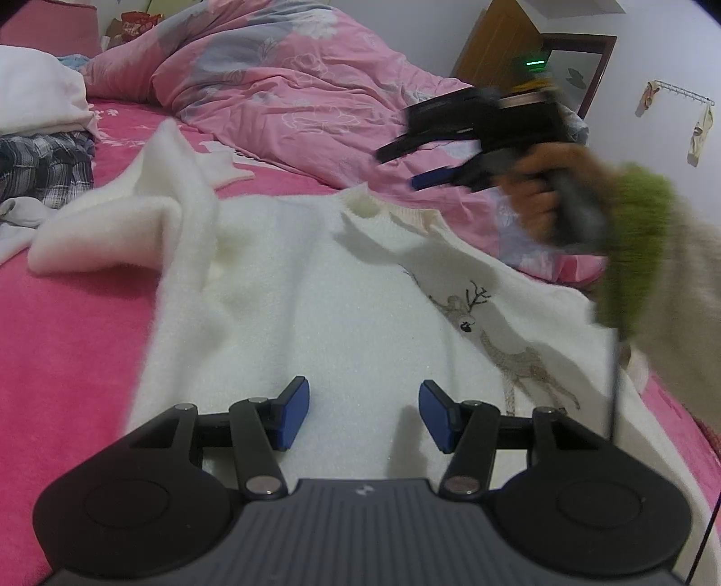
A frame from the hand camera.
So is pixel (130, 305) further from the camera than 10 cm, would you say? yes
From the camera's point of view, is pixel (493, 206) more than 20 cm away? yes
Depth estimate for pixel (455, 100), please. Reply in plain English. The depth is 22.5 cm.
How far is it from pixel (508, 385) over to pixel (263, 453)? Reply in plain English. Roughly 20.1 cm.
Compute the norm of the vector from pixel (188, 297) to pixel (130, 305). Reply in plain English. ~5.4 cm
Need to know the nearer one: pixel (188, 297) or pixel (263, 453). Reply in plain English. Pixel (263, 453).
Is pixel (508, 385) or is pixel (454, 89) the farther one from the camera? Reply in plain English. Pixel (454, 89), I'd say.
